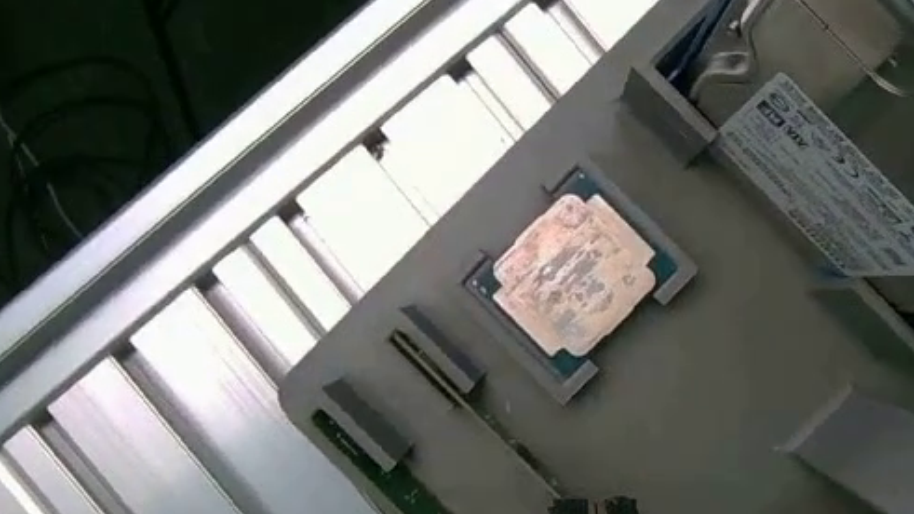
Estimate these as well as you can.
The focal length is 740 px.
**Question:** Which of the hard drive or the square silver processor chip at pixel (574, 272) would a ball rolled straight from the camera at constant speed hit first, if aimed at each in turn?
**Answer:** The hard drive.

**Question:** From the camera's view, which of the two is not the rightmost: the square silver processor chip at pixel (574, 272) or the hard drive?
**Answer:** The square silver processor chip.

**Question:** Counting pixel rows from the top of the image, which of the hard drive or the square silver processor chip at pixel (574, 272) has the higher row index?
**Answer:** The square silver processor chip.

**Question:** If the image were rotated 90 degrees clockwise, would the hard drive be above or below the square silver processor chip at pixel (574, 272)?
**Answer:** Below.

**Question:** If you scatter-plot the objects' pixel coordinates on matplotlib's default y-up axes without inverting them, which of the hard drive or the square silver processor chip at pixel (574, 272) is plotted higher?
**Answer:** The square silver processor chip.

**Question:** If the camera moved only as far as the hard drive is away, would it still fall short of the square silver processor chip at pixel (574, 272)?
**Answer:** Yes.

